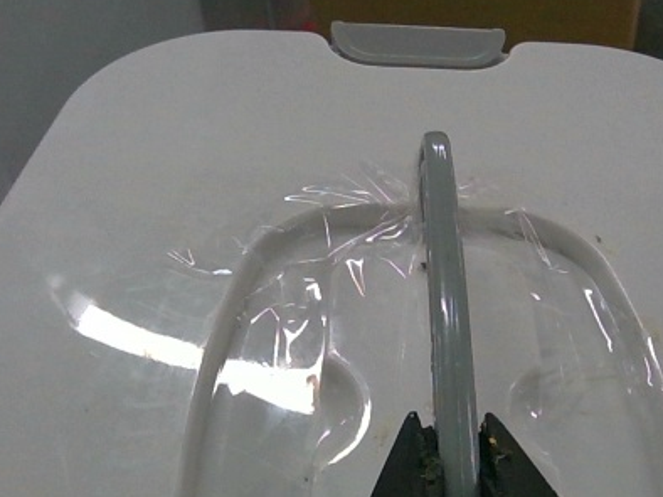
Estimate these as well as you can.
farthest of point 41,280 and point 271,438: point 41,280
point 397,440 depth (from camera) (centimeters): 9.0
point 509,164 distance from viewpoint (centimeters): 19.2
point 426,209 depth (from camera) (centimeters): 11.3
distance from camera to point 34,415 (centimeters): 14.2
